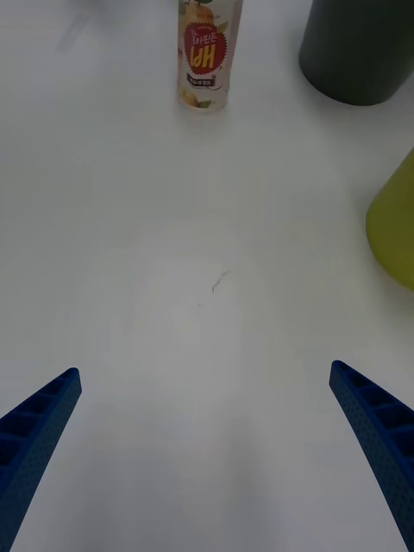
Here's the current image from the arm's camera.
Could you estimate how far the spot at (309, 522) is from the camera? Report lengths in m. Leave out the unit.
0.27
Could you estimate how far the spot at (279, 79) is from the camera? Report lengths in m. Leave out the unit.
0.47
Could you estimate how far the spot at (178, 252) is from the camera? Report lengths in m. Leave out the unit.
0.35
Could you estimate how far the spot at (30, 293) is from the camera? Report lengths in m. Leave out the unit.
0.31
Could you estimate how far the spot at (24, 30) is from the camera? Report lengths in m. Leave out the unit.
0.45
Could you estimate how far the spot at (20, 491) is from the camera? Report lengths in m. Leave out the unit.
0.10
